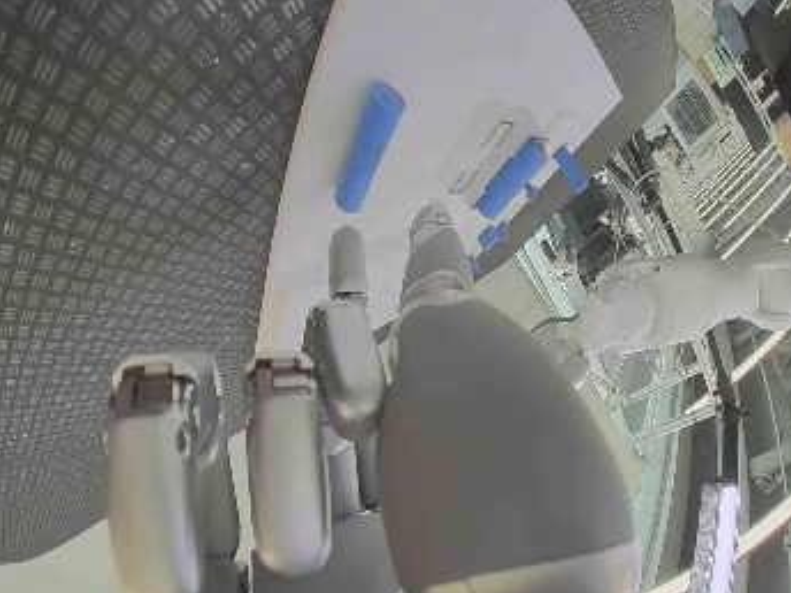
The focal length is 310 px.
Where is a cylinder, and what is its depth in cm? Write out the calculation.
Pixel: (371, 145)
Opposite edges: (346, 212), (390, 86)
Apparent size = √((390 − 346)² + (212 − 86)²) = 133 px
Actual size ≈ 5.0 cm
Distance from the camera = focal length × actual size / apparent size = 310 × 5.0 / 133 = 11.7 cm
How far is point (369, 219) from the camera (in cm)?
19.0
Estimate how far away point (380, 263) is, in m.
0.261
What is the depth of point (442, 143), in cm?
16.9
